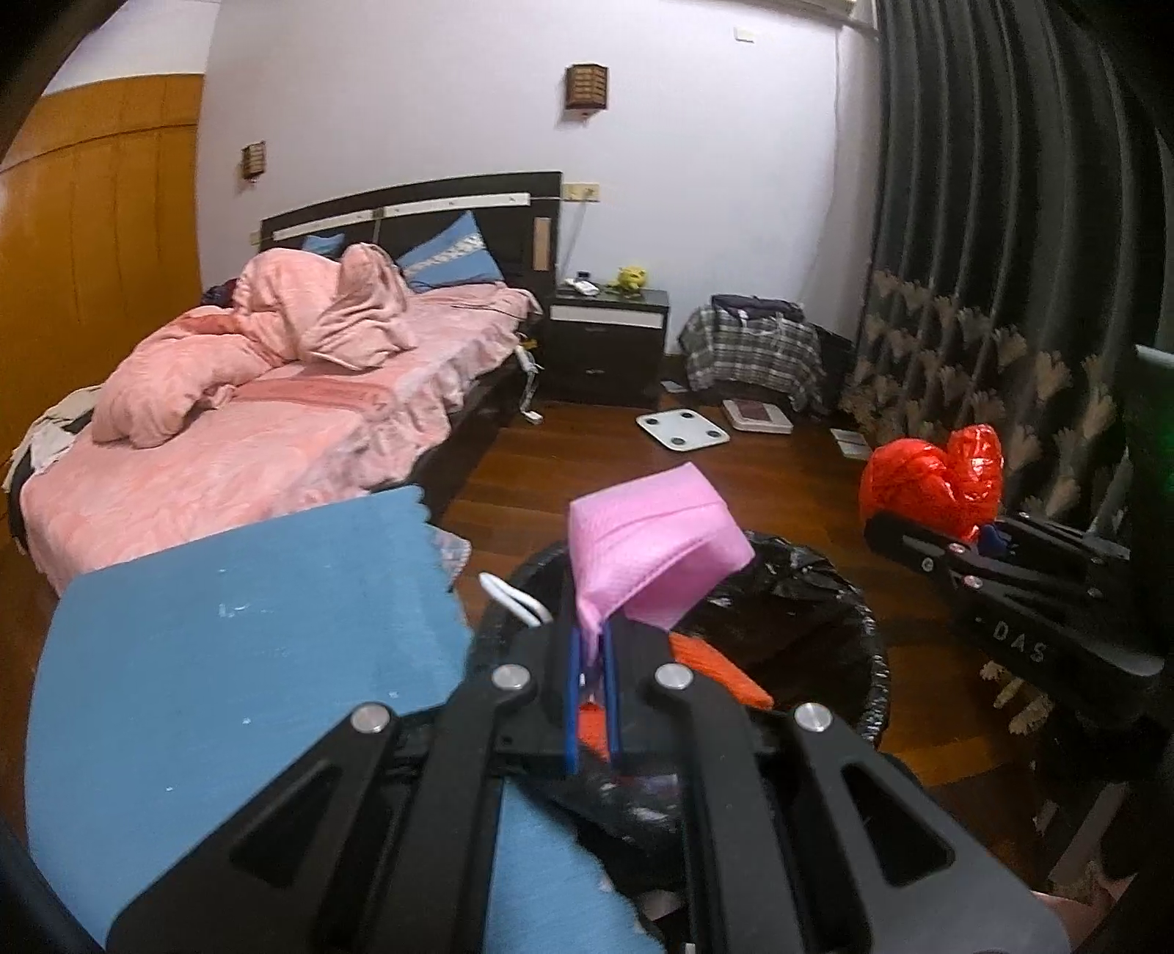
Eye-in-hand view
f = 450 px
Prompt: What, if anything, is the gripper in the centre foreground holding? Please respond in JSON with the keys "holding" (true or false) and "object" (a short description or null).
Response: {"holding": true, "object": "a folded piece of thin pink material"}

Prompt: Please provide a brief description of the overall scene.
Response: The photo shows a bedroom with a wooden floor, a bed with pink bedding and blue pillows, a dark nightstand, and long dark curtains with a pale leaf-like pattern. Two lantern-like fixtures are mounted on the white wall, and a bathroom-style scale lies on the floor. In the foreground, a black gripper is positioned over a bin lined with black plastic, beside a blue surface.

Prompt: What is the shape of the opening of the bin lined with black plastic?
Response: Round

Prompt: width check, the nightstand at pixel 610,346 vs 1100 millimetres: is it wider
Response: No.

